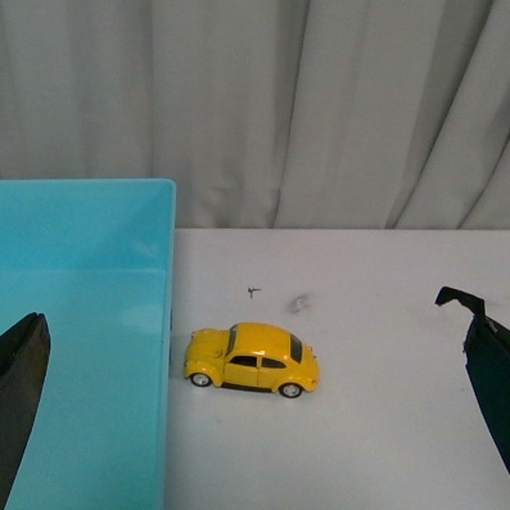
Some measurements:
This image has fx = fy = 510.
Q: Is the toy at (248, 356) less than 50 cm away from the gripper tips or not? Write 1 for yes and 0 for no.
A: 1
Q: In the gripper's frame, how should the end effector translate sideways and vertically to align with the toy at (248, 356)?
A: 2.7 cm to the right, then 22.0 cm down
